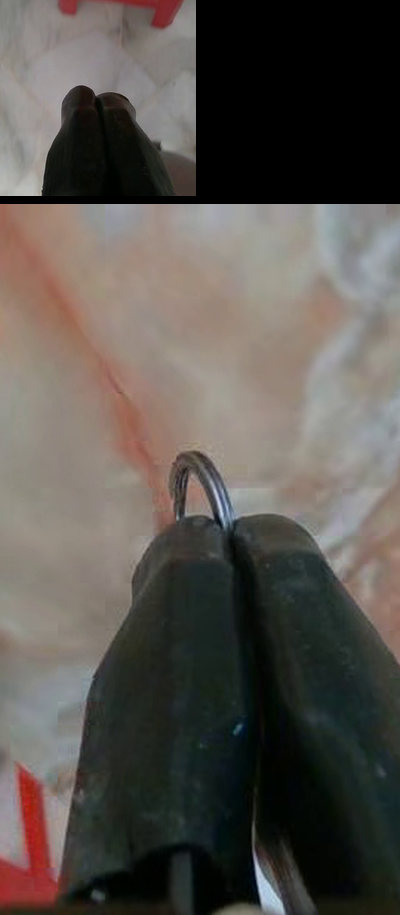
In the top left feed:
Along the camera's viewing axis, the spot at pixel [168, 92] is 65.4 centimeters out.
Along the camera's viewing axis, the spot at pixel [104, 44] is 65.4 centimeters out.
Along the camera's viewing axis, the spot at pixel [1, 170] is 64.8 centimeters out.
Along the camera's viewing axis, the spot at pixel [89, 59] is 65.2 centimeters out.
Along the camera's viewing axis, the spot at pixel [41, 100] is 64.9 centimeters out.
